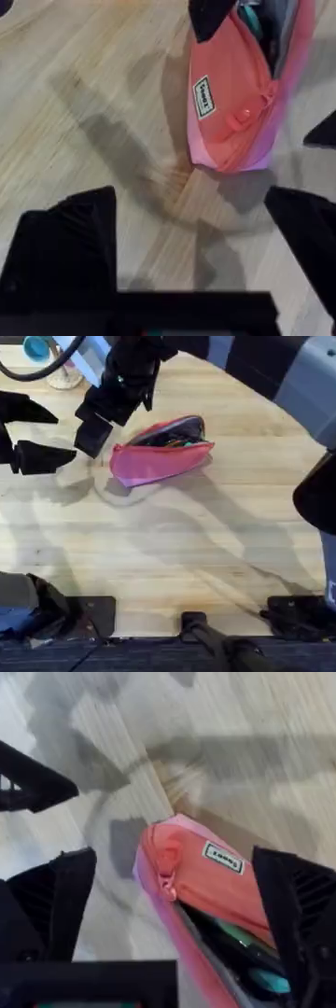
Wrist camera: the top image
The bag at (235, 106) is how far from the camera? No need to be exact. 29 cm
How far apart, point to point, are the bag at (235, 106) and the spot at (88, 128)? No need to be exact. 14 cm
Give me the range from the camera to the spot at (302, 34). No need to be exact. 31 cm
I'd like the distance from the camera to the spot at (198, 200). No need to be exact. 33 cm
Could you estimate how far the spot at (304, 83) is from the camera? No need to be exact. 41 cm
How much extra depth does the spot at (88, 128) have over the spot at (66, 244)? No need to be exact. 21 cm
